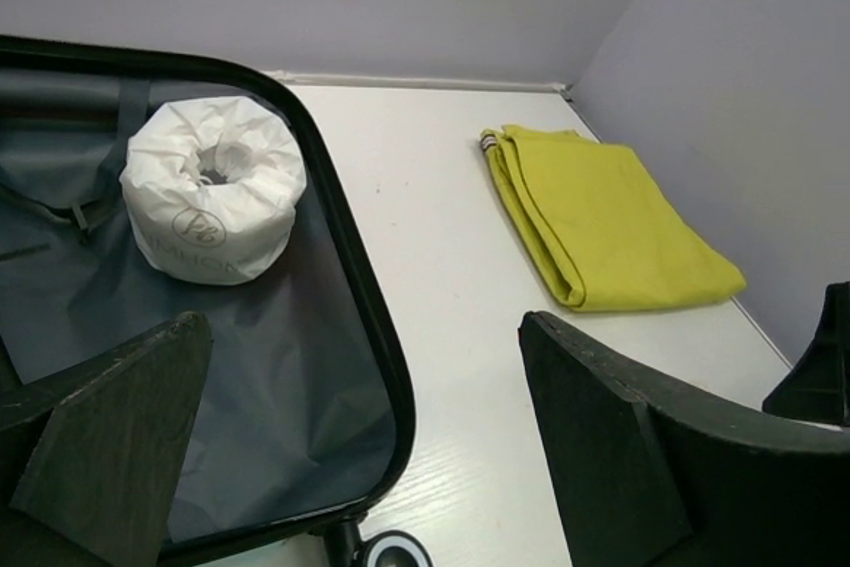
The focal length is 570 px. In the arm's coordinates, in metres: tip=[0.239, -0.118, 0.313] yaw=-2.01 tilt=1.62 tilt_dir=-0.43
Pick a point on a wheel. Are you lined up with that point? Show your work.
Wheel: at (394, 563)
Going straight down, the gripper lands at: (249, 532)
Offset right in the image ≈ 0.102 m
Offset up in the image ≈ 0.009 m (as if seen from straight overhead; perspective puts the point's pixel below the landing spot)
Image right, in the arm's axes = (cos(yaw), sin(yaw)) = (cos(-2.01), sin(-2.01)) = (-0.425, -0.905)
Image up, in the arm's axes = (-sin(yaw), cos(yaw)) = (0.905, -0.425)
Move = offset right × image right + offset up × image up = 0.102 × (-0.425, -0.905) + 0.009 × (0.905, -0.425) = (-0.035, -0.096) m
Target = tip + move = (0.239, -0.118) + (-0.035, -0.096) = (0.204, -0.214) m
Length of the move = √((-0.035)² + (-0.096)²) = 0.102 m
Lined up (within 0.02 m)? 0.102 ≥ 0.02, so no
